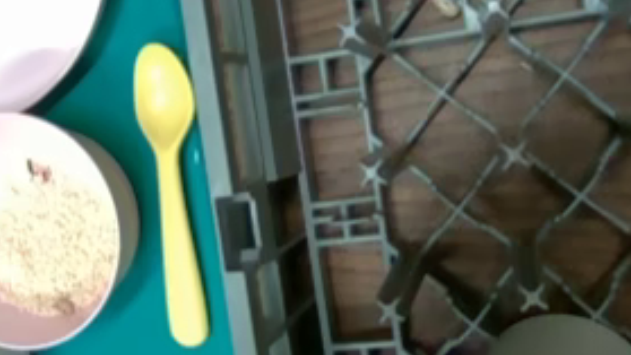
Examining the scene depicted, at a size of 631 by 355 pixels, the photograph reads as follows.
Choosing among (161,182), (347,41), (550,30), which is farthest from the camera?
(161,182)

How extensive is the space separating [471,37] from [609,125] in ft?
0.242

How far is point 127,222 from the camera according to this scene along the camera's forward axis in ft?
1.254

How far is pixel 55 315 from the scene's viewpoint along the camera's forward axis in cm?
39.5

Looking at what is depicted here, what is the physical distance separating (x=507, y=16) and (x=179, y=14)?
16.6 centimetres

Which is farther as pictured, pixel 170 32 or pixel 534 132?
pixel 170 32

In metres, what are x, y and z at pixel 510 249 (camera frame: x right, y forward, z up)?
(0.090, 0.342, -0.033)

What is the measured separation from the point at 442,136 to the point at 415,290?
0.243 feet

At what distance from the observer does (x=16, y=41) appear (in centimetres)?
40.2

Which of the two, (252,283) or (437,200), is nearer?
(252,283)

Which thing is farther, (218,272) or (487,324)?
(218,272)

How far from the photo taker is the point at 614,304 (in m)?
0.339

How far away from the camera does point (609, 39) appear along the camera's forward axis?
1.074 ft

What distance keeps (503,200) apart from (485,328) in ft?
0.198

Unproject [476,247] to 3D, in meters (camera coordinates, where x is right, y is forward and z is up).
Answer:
(0.077, 0.353, -0.033)

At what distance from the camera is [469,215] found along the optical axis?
0.348 meters

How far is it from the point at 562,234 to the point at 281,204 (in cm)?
13.1

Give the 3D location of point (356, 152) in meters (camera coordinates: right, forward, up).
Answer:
(0.020, 0.359, 0.012)

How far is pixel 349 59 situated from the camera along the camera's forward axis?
354 millimetres

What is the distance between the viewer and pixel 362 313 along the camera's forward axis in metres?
0.369

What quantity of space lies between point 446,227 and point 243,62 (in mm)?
126

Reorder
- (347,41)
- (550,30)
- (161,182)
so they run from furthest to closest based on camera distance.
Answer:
1. (161,182)
2. (550,30)
3. (347,41)

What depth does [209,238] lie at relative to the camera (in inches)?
15.28
